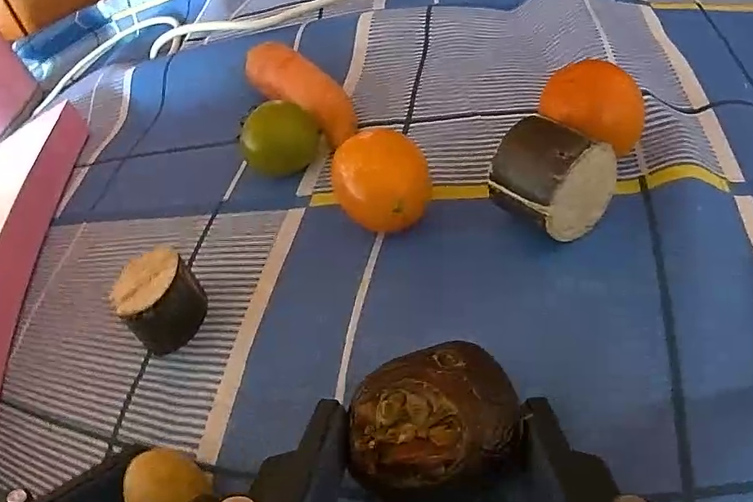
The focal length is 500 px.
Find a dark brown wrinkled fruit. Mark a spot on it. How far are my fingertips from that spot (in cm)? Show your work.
Where the fingertips would meet: pixel (434, 417), depth: about 12.9 cm
Dark brown wrinkled fruit: pixel (434, 436), depth: about 10.3 cm
Forward = object depth - fingertip depth = 10.3 - 12.9 = -2.6 cm
Right of the fingertips: about 0.0 cm
Down from the fingertips: about -0.3 cm
Straight-line distance = sqrt(forward^2 + right^2 + down^2) = sqrt((-2.6)^2 + 0.0^2 + (-0.3)^2) = 2.6 cm
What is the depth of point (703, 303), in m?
0.13
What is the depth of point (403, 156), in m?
0.16
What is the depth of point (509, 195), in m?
0.15
